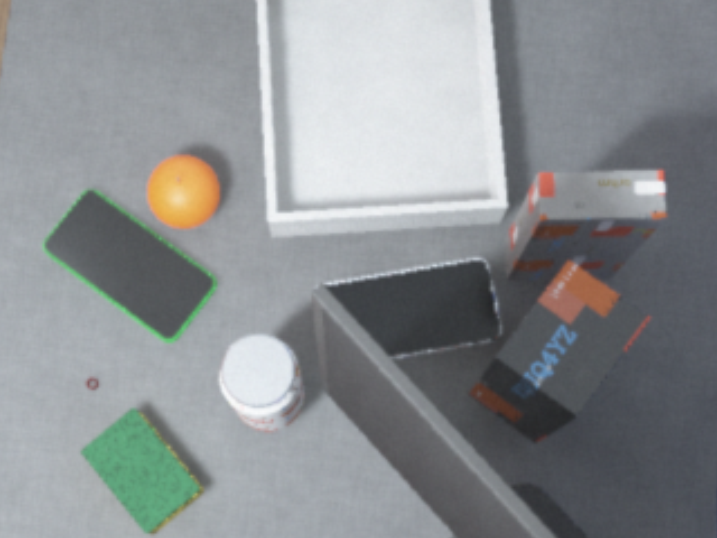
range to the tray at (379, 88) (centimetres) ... 107.4
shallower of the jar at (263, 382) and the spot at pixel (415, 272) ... jar at (263, 382)
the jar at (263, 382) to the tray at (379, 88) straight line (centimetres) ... 33.3
